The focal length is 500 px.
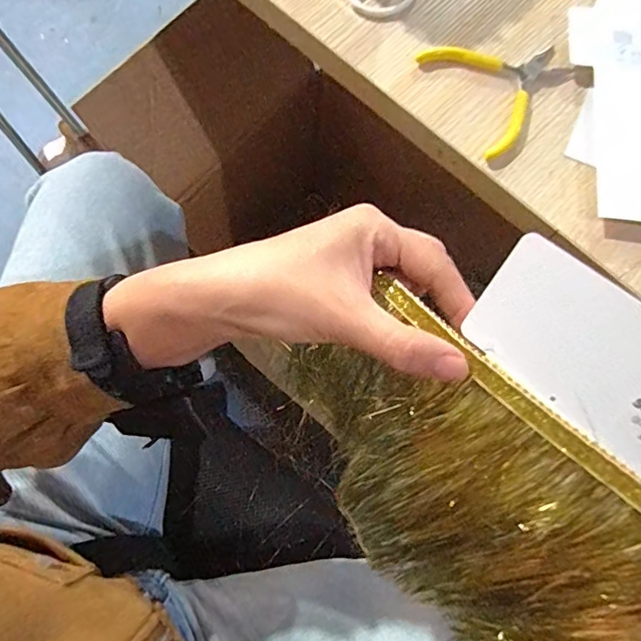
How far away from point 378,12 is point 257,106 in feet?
1.06

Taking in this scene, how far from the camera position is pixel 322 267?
0.775 feet

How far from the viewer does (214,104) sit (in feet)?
2.14

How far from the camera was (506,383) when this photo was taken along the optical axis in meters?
0.22

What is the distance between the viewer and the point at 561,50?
39.4cm

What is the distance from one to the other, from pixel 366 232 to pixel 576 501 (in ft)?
0.49

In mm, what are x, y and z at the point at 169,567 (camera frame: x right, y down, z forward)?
(-151, 247, 501)

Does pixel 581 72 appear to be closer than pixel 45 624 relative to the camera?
No

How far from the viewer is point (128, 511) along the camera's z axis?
0.47 metres

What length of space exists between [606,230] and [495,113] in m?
0.12

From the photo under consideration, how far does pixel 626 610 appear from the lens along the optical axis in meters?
0.21

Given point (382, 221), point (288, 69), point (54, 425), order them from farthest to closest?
point (288, 69) → point (54, 425) → point (382, 221)

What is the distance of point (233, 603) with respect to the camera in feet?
1.49

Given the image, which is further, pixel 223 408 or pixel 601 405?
pixel 223 408

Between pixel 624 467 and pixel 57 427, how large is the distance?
289mm

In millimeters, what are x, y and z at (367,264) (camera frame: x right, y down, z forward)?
(23, -27, 241)

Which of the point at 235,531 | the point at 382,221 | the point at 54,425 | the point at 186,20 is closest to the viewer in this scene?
the point at 382,221

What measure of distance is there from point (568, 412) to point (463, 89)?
0.27 m

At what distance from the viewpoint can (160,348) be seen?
26.8cm

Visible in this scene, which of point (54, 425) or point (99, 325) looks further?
point (54, 425)

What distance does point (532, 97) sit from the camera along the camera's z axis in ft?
1.25

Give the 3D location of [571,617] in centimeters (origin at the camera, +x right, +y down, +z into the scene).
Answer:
(11.8, 13.9, 23.5)

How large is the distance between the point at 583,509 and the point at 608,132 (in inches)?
11.41
